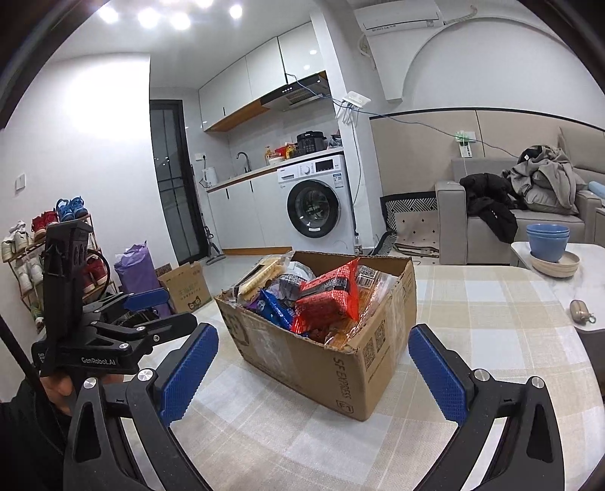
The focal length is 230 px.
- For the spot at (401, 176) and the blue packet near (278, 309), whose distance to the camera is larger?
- The spot at (401, 176) lies farther out.
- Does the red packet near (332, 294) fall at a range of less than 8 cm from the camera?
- No.
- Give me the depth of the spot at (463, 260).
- The spot at (463, 260) sits about 147.2 cm away.
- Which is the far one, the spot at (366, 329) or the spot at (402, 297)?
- The spot at (402, 297) is deeper.
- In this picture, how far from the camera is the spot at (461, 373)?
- I'd say 6.3 cm.
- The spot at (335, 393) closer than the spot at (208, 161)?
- Yes.
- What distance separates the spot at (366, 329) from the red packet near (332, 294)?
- 4.0 cm
